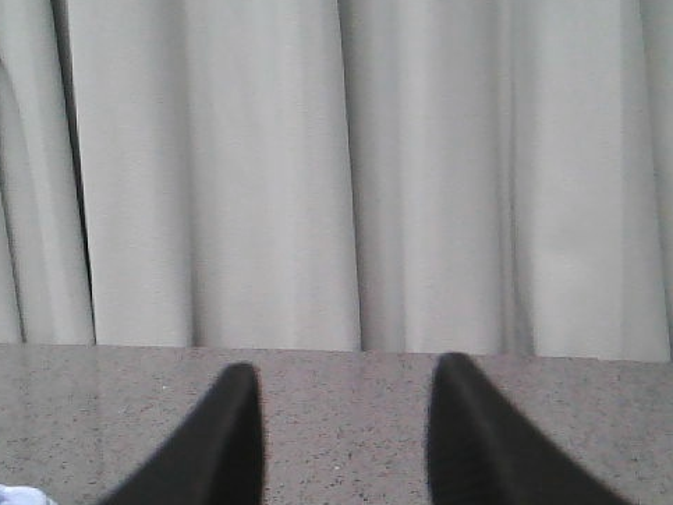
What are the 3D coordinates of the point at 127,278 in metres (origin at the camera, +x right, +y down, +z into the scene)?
(-0.202, 0.025, 0.666)

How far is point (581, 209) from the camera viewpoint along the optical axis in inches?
24.39

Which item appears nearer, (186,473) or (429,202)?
(186,473)

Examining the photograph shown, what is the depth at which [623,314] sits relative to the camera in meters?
0.634

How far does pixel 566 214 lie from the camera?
624mm

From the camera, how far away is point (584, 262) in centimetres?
63.1

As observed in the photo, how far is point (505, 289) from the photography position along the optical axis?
26.15 inches

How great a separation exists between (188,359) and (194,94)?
0.828 feet

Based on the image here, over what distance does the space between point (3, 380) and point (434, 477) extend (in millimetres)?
577

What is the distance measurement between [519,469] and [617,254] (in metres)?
0.590

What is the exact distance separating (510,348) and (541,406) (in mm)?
127

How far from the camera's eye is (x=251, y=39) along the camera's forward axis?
63.2 cm

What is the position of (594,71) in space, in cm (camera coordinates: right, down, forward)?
(22.4, -15.7, 58.7)

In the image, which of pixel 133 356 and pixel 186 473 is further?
pixel 133 356

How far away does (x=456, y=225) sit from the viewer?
0.635 metres

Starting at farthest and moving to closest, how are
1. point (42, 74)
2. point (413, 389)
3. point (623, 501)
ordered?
point (42, 74), point (413, 389), point (623, 501)

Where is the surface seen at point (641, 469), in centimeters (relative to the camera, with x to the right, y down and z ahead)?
(20.4, 14.5, 46.4)

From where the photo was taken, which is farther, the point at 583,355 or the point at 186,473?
the point at 583,355

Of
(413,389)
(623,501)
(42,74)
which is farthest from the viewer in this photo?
(42,74)

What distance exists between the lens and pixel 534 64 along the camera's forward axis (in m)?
0.606

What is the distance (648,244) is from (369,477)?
1.141 feet

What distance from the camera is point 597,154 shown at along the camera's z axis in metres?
0.604

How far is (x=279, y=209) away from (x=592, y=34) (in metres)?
0.321
